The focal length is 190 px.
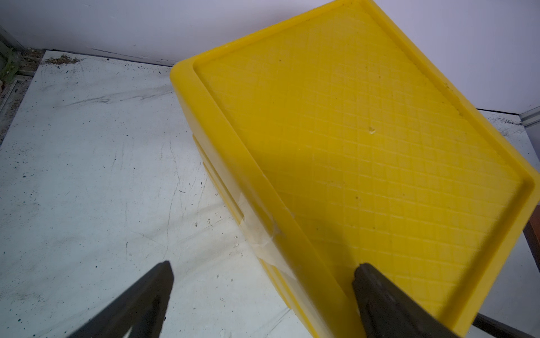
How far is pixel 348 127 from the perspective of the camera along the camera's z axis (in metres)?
0.125

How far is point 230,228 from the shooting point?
0.994 feet

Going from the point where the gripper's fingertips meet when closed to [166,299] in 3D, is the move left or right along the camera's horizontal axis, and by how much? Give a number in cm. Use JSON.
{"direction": "left", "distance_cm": 4.7}

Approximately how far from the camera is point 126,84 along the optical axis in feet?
1.150

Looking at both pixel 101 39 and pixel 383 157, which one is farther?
pixel 101 39

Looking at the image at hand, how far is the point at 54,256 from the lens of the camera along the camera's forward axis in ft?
0.838

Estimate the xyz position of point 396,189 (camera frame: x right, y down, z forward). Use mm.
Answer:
(81, 13, 117)

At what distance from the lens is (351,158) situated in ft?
0.389

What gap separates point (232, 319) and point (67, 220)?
0.270m

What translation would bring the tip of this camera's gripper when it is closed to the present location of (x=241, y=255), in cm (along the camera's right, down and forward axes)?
(-3.7, 7.8, 19.8)

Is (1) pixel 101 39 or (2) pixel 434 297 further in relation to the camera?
(1) pixel 101 39

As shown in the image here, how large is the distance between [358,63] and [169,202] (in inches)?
11.80

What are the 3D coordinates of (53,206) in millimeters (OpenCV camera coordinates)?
(-307, 54, 273)

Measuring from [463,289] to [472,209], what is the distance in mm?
48

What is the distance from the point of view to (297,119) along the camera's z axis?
0.394 feet

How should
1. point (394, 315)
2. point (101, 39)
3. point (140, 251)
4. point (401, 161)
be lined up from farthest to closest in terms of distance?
point (101, 39), point (140, 251), point (401, 161), point (394, 315)

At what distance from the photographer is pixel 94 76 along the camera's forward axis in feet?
1.130

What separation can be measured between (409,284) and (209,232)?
0.259m

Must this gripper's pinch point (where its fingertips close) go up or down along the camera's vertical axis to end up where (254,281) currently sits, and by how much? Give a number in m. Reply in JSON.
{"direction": "down", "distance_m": 0.111}

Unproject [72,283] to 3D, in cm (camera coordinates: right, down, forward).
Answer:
(-25.4, 14.5, 25.0)

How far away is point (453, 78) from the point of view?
39.8 cm

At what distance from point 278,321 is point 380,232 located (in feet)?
0.810

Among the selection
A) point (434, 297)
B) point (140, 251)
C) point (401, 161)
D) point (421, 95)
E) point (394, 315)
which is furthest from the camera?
point (140, 251)

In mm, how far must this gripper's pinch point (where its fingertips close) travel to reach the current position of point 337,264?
37

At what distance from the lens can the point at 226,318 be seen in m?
0.266

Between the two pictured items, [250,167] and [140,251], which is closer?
[250,167]

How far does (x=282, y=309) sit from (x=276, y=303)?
1.2cm
